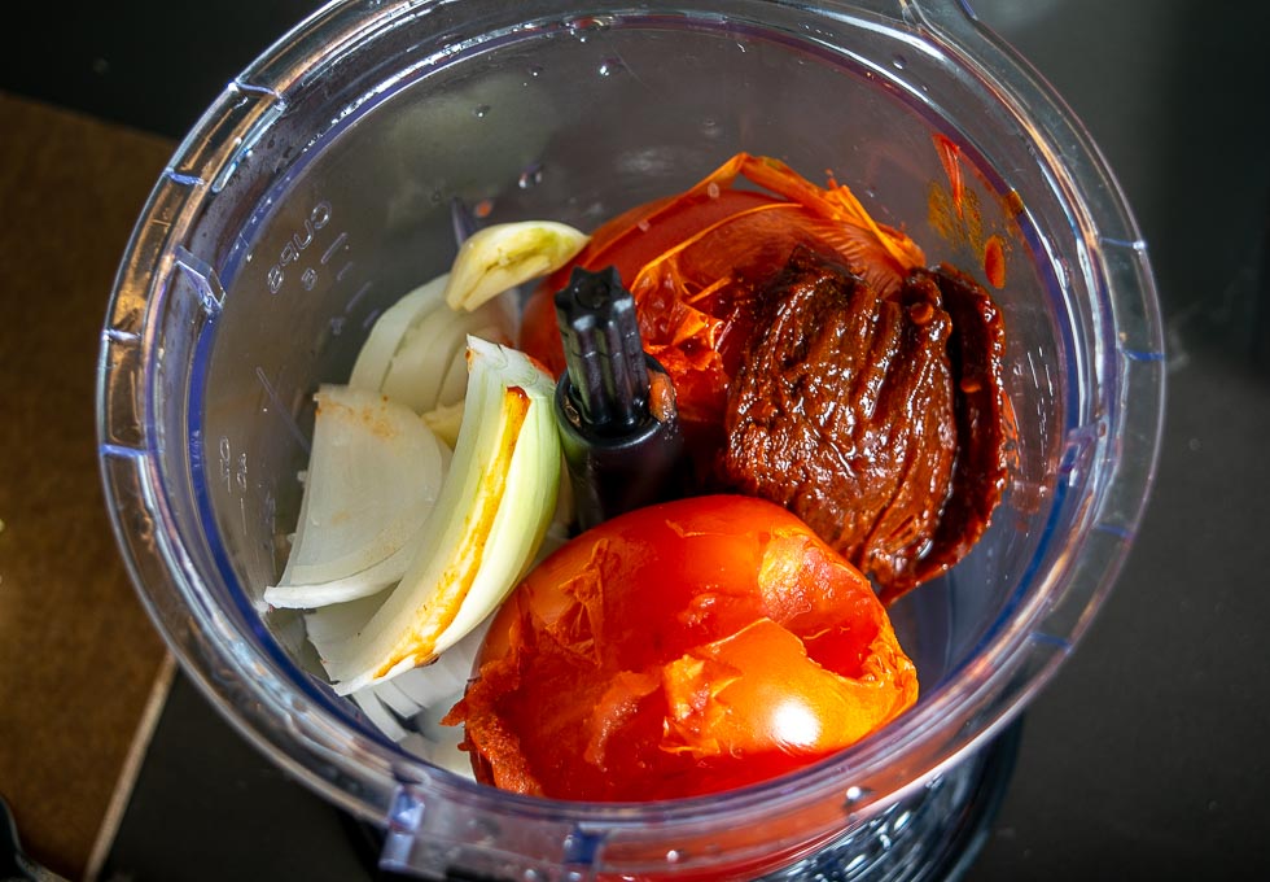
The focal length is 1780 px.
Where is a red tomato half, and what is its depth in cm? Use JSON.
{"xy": [681, 659], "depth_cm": 22.4}
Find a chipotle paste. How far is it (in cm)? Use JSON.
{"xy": [872, 414], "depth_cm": 24.7}
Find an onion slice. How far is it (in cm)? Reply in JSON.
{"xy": [463, 527], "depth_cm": 23.5}
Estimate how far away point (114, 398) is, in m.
0.23
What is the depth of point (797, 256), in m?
0.25
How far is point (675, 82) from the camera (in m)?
0.27
